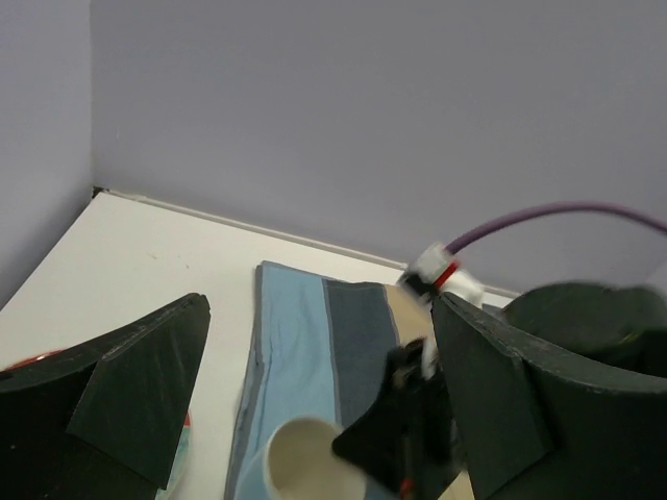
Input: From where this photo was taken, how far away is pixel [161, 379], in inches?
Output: 4.4 inches
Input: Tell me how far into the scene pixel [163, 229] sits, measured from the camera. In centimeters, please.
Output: 68.9 centimeters
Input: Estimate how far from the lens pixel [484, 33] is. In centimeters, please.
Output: 60.7 centimeters
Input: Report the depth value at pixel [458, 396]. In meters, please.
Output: 0.125 meters
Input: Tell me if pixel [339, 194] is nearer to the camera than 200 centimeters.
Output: Yes
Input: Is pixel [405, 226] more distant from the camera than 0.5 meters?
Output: Yes
